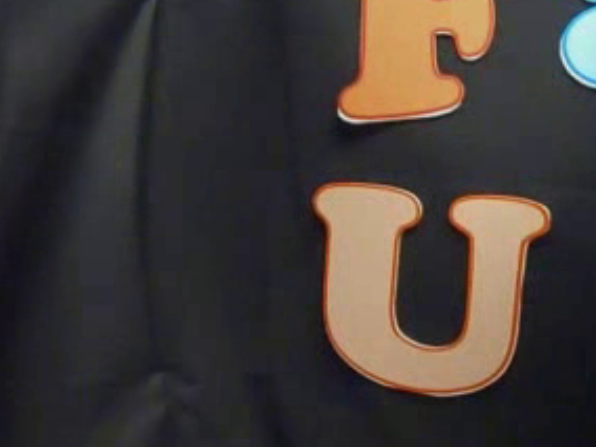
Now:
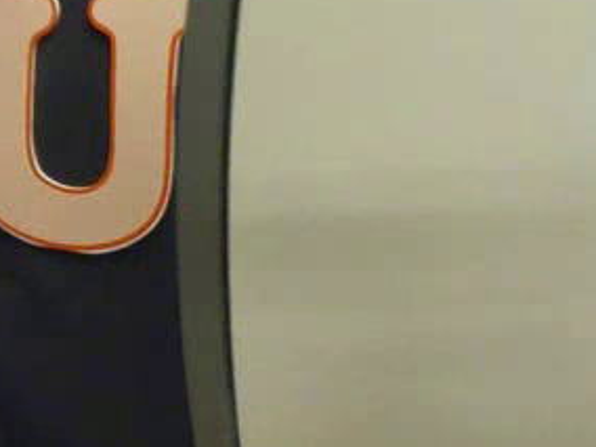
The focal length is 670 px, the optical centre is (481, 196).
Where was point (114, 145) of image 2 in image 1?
[468, 318]
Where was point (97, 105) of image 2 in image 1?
[455, 287]
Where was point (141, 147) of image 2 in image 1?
[490, 322]
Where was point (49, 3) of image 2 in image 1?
[412, 202]
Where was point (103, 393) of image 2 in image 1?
out of view
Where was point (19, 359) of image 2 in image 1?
out of view
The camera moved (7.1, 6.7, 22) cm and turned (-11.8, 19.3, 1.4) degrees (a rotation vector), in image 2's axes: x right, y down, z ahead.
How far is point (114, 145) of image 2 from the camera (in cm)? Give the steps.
In image 1: (468, 318)
Lens distortion: too large to triangulate
Depth by eye ~ 61.2 cm
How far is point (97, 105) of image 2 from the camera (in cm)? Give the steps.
In image 1: (455, 287)
Lens distortion: too large to triangulate
Depth by eye ~ 60.3 cm
